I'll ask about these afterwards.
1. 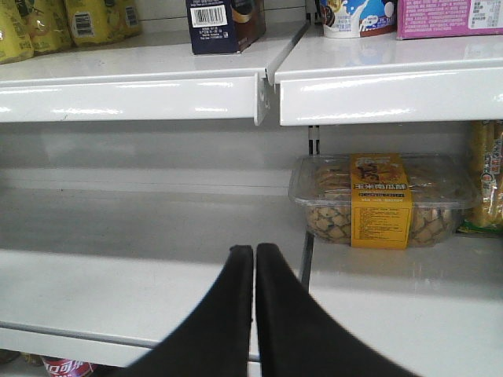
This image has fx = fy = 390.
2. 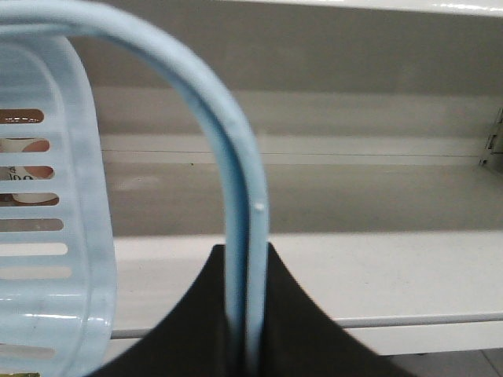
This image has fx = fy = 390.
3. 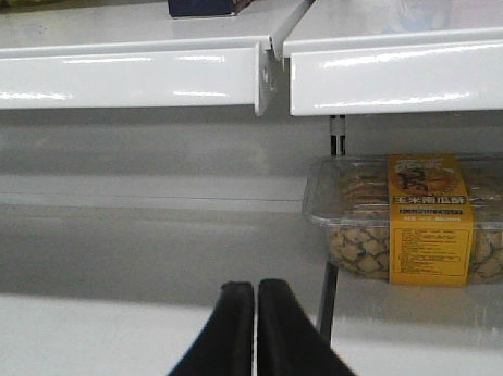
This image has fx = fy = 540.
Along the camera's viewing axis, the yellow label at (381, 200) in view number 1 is 50.2 centimetres out.
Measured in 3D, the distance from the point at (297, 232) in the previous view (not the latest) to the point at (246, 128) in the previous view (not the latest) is 38.9 centimetres.
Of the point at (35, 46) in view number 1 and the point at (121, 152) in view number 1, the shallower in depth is the point at (35, 46) in view number 1.
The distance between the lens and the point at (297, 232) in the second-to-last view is 45.9 centimetres.
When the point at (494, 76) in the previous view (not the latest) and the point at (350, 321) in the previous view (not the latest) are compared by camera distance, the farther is the point at (494, 76) in the previous view (not the latest).
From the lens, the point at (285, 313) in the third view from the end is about 7.8 centimetres away.
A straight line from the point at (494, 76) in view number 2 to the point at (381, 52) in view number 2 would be 20.5 centimetres long.
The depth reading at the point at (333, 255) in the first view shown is 53.3 centimetres.
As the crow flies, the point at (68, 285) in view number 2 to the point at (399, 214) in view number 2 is 40.9 centimetres.
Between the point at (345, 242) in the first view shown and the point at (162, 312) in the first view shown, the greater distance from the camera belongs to the point at (345, 242) in the first view shown.
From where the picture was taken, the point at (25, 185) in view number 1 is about 84.2 centimetres away.
